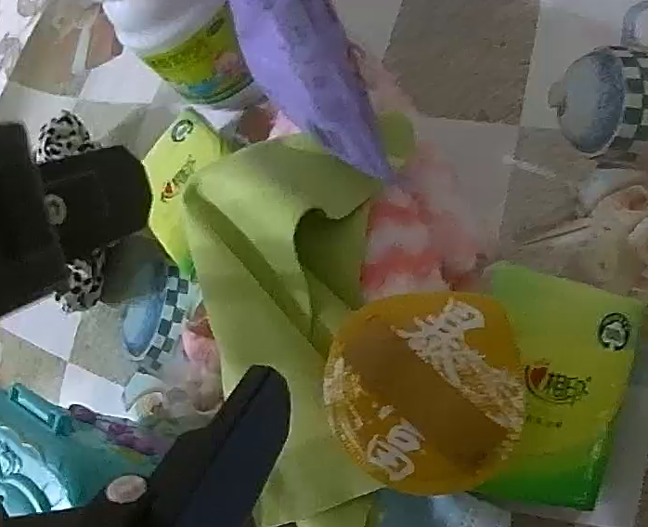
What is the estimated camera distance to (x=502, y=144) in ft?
0.644

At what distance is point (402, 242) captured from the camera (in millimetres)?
167

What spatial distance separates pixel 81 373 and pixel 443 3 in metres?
0.236

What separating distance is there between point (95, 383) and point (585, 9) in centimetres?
26.9

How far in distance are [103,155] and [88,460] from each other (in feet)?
0.270

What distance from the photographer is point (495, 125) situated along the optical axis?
199 millimetres

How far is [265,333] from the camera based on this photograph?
15.7 centimetres

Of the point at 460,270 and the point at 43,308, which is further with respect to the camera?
the point at 43,308

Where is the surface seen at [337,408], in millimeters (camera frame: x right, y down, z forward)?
(2, 36, 140)

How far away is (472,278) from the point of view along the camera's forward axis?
172mm

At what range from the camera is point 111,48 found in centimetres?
30.8

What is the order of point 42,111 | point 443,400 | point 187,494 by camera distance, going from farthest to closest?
1. point 42,111
2. point 443,400
3. point 187,494

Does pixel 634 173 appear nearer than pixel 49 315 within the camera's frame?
Yes

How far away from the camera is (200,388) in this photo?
22.4 cm

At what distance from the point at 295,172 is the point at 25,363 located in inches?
7.93

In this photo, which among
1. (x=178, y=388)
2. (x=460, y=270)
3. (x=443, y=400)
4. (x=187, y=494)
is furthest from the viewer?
(x=178, y=388)

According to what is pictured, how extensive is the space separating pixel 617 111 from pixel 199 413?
0.649 ft

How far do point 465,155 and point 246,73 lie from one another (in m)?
0.098

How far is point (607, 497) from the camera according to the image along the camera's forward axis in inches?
6.01

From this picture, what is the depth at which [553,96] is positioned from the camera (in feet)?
0.631

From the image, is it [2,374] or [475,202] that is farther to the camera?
[2,374]

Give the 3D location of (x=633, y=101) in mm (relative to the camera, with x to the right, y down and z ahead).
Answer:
(110, -58, 178)

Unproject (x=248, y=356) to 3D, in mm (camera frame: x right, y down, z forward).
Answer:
(-22, 25, 156)
